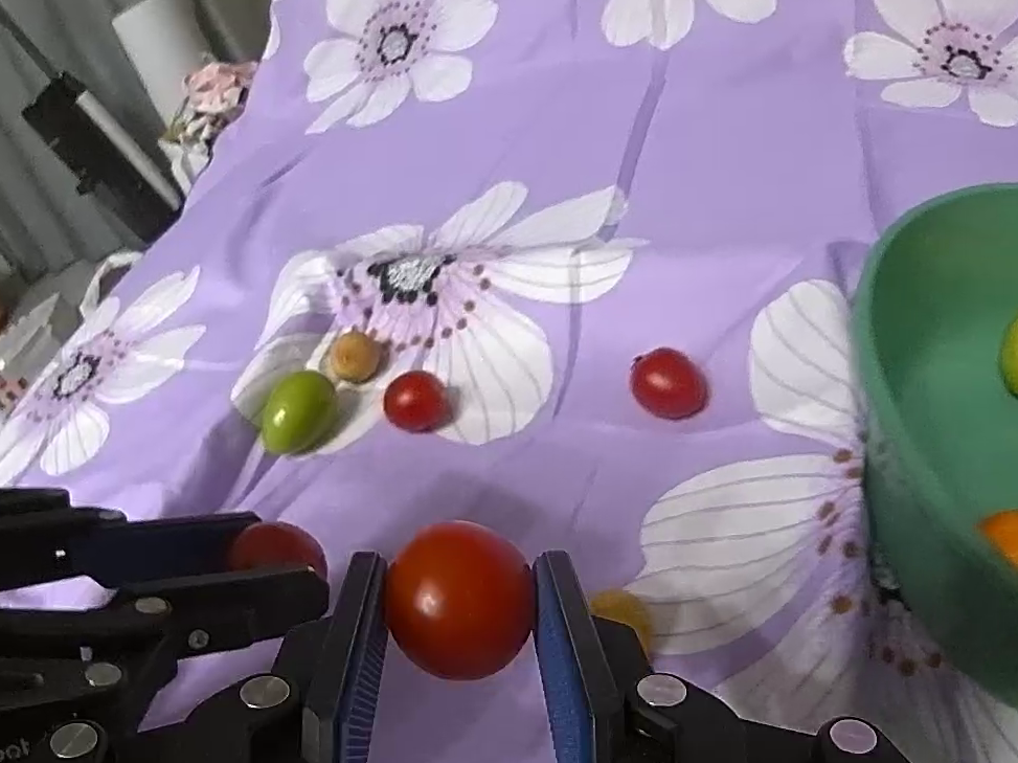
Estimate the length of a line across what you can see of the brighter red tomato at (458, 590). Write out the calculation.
Physical size ≈ 2.9 cm
Edges: (458, 521), (458, 680)
Size in pixels = 680 - 521 = 159 px
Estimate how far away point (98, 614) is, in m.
0.111
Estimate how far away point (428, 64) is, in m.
0.626
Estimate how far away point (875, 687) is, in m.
0.144
